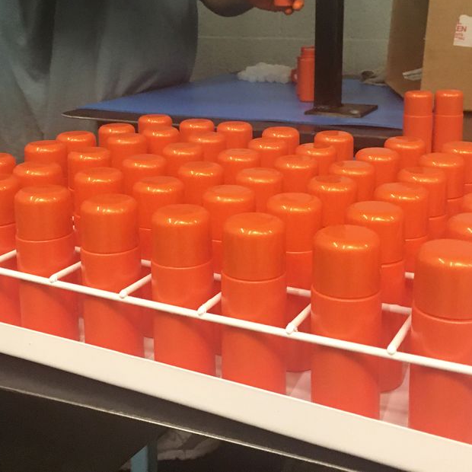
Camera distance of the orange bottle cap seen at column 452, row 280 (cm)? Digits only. 72.1
